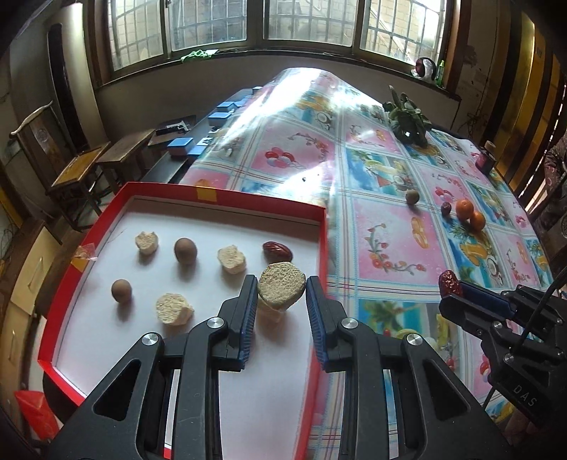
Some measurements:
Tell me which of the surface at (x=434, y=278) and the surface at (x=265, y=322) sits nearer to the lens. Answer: the surface at (x=265, y=322)
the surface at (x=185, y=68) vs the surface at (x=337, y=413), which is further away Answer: the surface at (x=185, y=68)
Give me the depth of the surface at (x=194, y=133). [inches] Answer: about 15.4 inches
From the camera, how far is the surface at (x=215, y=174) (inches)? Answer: about 11.3 inches
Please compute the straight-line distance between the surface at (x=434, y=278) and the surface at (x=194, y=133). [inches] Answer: about 18.8 inches
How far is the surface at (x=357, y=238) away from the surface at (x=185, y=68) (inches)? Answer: about 57.9 inches
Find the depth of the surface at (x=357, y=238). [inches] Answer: about 9.6 inches
